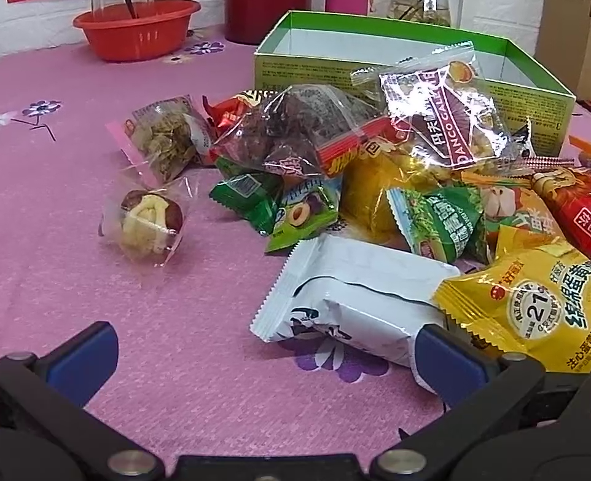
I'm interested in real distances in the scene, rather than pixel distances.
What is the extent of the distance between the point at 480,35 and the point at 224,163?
0.40 meters

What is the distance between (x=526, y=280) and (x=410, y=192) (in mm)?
94

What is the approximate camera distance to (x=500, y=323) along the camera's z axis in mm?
164

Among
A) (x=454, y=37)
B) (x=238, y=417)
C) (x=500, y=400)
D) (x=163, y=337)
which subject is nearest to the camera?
(x=500, y=400)

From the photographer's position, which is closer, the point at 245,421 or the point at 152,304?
the point at 245,421

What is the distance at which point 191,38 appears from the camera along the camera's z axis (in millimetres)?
646

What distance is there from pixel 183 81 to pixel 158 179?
0.23 metres

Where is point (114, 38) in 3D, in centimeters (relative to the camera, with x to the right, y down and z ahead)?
(-23.1, -26.0, 51.6)

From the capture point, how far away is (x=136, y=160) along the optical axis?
0.31 metres

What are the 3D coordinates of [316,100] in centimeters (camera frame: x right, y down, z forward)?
(1.2, -7.5, 23.9)

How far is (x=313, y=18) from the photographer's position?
1.637 ft

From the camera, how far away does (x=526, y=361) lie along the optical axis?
0.09 metres

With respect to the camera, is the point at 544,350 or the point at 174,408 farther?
the point at 174,408

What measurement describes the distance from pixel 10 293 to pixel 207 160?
16.5 cm

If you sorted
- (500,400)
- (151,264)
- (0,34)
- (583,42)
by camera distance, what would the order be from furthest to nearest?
(583,42), (0,34), (151,264), (500,400)

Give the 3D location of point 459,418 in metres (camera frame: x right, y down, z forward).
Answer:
(0.029, 0.031, 0.072)

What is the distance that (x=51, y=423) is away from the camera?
6.5 cm

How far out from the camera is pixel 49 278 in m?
0.23

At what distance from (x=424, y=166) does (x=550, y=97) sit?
0.16 meters

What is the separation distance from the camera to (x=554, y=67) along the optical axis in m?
0.79

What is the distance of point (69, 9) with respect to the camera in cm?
62.7

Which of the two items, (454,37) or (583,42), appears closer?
(454,37)

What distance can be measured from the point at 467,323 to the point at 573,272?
66 mm
